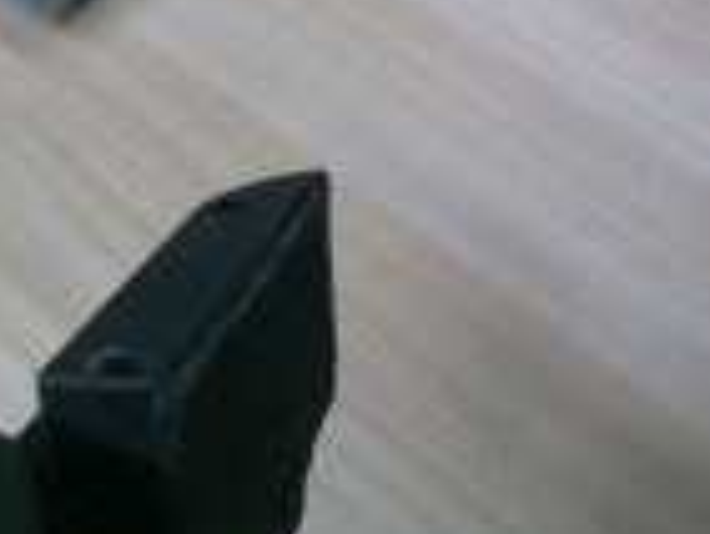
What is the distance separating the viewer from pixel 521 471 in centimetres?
13.4

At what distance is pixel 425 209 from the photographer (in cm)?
15.1

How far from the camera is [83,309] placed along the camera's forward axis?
0.164 metres

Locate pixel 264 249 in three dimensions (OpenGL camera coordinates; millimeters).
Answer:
(-6, 1, -85)

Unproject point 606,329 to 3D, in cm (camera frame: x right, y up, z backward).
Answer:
(3.2, -0.8, -13.7)

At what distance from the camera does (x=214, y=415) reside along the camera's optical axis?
0.073m

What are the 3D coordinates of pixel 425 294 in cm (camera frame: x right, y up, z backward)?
(1.0, -0.4, -14.7)

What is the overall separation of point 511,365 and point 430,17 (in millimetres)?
56

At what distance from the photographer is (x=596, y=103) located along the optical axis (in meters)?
0.148

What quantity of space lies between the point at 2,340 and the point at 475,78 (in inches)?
3.00

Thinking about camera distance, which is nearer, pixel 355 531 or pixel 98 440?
pixel 98 440

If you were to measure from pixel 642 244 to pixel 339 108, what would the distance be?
5.0 centimetres

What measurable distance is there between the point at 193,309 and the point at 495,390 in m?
0.070

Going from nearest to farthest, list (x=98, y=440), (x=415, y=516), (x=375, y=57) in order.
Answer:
(x=98, y=440) < (x=415, y=516) < (x=375, y=57)

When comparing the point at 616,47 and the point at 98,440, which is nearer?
the point at 98,440

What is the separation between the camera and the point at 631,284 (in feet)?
0.450

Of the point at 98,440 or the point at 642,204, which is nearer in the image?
the point at 98,440

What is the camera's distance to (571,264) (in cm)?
14.1

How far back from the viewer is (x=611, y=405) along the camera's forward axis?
13.3 cm

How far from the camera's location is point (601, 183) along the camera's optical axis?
0.472ft

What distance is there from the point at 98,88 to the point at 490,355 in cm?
7.9

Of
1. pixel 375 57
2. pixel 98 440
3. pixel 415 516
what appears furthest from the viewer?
pixel 375 57
